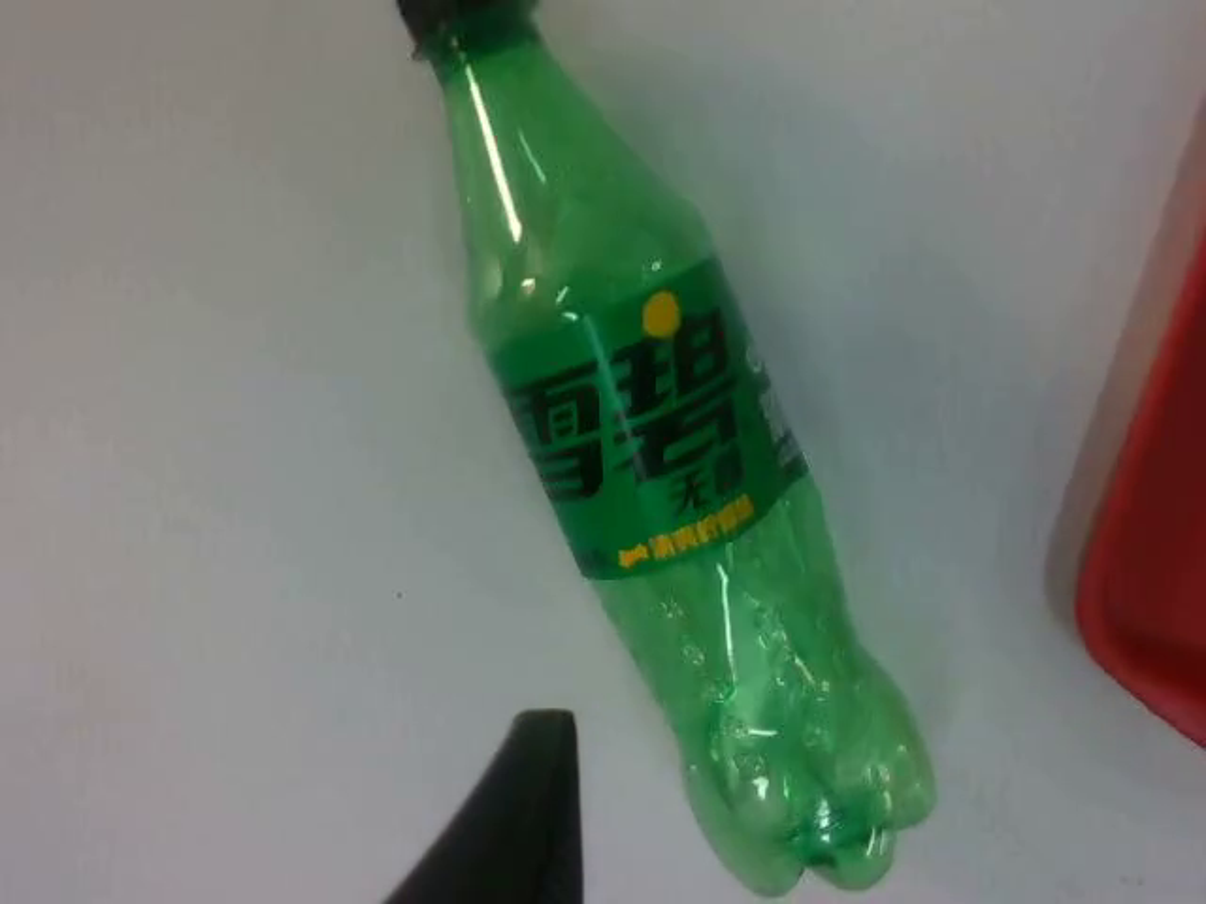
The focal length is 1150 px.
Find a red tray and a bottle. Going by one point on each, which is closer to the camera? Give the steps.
Red tray: at (1140, 601), depth: about 33.2 cm
Bottle: at (605, 319), depth: about 24.9 cm
Compare the depths: 24.9 < 33.2
Closer: bottle
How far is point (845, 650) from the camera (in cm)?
28.4
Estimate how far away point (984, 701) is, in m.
0.336
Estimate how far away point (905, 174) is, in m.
0.312
